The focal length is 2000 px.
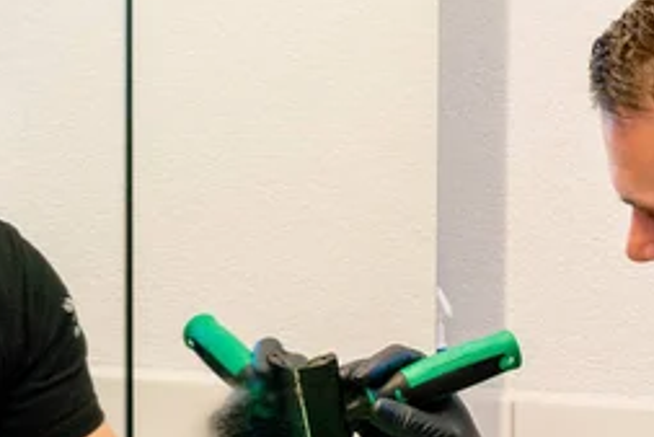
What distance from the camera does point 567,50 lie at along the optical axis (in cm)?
212

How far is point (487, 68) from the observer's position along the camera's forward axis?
2145 mm

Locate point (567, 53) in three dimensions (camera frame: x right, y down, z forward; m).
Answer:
(0.25, -0.17, 2.12)

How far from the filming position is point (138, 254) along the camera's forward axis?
1.36 metres

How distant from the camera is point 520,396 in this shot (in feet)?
7.02

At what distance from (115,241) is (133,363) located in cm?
9

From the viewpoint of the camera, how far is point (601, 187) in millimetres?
2112

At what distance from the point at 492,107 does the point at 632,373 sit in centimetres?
32

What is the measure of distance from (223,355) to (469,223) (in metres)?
0.71

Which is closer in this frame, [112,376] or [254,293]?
[112,376]

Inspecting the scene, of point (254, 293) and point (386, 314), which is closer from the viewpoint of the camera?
point (254, 293)

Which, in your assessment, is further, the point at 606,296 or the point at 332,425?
the point at 606,296

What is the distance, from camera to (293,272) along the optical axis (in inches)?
65.2

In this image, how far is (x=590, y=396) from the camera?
2124 mm

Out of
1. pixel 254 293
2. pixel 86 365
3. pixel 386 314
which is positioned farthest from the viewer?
pixel 386 314

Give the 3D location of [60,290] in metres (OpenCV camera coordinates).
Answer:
(-0.17, 0.05, 1.26)

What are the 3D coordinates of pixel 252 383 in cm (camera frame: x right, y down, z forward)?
(-6, 13, 155)

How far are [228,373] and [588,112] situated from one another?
0.74 metres

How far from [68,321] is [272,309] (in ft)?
1.14

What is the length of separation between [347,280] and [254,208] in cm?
24

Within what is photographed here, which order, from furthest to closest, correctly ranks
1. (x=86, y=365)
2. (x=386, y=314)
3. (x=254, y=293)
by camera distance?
(x=386, y=314) → (x=254, y=293) → (x=86, y=365)

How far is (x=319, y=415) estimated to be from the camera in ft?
5.30

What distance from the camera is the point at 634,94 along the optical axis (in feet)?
4.91
